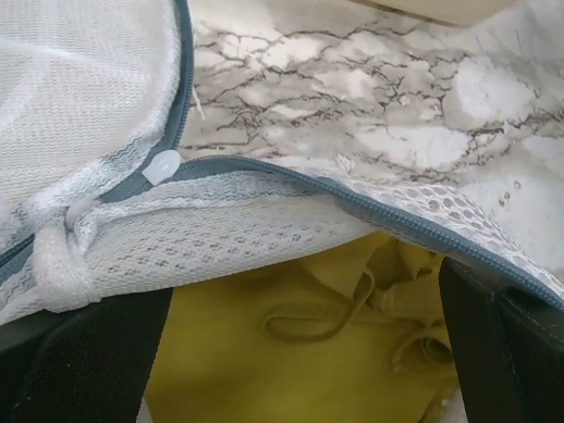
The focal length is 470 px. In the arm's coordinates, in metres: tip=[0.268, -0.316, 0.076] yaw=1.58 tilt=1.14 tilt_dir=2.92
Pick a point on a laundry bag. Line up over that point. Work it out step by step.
Laundry bag: at (295, 237)
Going straight down, the gripper lands at: (277, 272)
Error right in the picture ≈ -0.020 m (measured parallel to the ground, though from here the point appears right of the landing spot)
Error up in the picture ≈ 0.003 m
Picture right, in the arm's axes = (cos(yaw), sin(yaw)) = (cos(1.58), sin(1.58)) = (-0.009, 1.000)
Picture up, in the arm's axes = (-sin(yaw), cos(yaw)) = (-1.000, -0.009)
Move = error right × picture right + error up × picture up = -0.020 × (-0.009, 1.000) + 0.003 × (-1.000, -0.009) = (-0.003, -0.020) m
Target = tip + move = (0.268, -0.316) + (-0.003, -0.020) = (0.265, -0.336) m
Length of the move = √((-0.003)² + (-0.020)²) = 0.02022 m
Lined up before the move (within 0.02 m)? 0.02022 ≥ 0.02, so no
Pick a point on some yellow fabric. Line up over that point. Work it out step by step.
Yellow fabric: at (302, 375)
Going straight down, the gripper lands at: (277, 272)
Error right in the picture ≈ 0.014 m
Error up in the picture ≈ -0.038 m
Picture right, in the arm's axes = (cos(yaw), sin(yaw)) = (cos(1.58), sin(1.58)) = (-0.009, 1.000)
Picture up, in the arm's axes = (-sin(yaw), cos(yaw)) = (-1.000, -0.009)
Move = error right × picture right + error up × picture up = 0.014 × (-0.009, 1.000) + (-0.038) × (-1.000, -0.009) = (0.038, 0.014) m
Target = tip + move = (0.268, -0.316) + (0.038, 0.014) = (0.306, -0.302) m
Length of the move = √(0.038² + 0.014²) = 0.040 m
Lined up before the move (within 0.02 m)? 0.040 ≥ 0.02, so no
